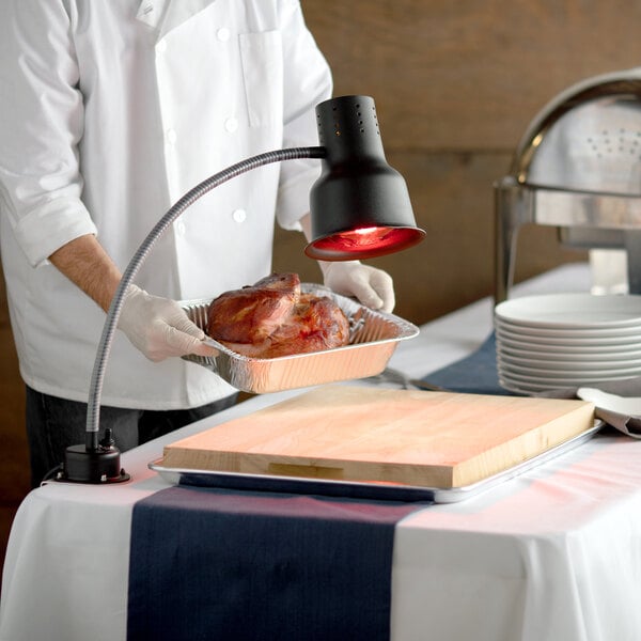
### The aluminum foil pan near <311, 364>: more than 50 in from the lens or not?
Yes

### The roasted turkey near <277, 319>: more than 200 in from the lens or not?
No

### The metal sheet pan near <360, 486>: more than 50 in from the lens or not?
Yes

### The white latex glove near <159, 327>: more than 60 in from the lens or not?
Yes

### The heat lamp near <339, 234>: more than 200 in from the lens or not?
No

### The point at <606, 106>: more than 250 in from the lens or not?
No

